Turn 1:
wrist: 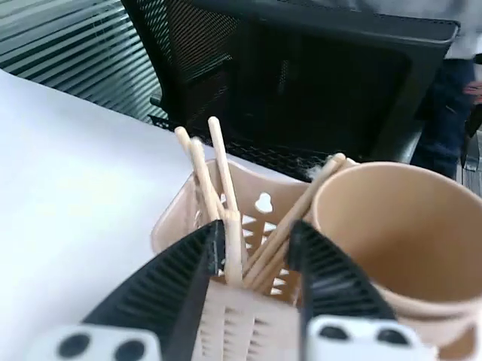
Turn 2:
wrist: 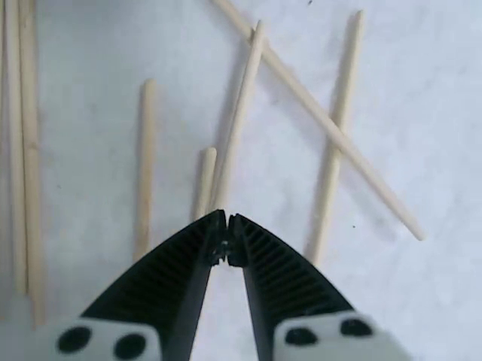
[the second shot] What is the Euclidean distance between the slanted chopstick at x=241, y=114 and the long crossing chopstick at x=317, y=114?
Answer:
about 0.035 meters
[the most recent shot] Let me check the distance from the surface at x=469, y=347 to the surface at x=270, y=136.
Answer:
about 0.139 meters
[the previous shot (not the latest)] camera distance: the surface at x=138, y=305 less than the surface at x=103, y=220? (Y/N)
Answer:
Y
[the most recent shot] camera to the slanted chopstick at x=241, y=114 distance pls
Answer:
about 0.158 meters
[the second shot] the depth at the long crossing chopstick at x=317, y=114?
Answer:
about 0.158 meters
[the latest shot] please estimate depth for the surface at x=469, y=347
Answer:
about 0.162 meters
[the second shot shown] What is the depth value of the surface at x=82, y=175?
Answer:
about 0.159 meters
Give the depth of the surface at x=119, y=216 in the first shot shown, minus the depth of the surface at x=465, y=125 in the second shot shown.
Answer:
0.220 meters
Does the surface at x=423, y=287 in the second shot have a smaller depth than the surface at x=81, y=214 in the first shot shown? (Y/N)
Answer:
Y
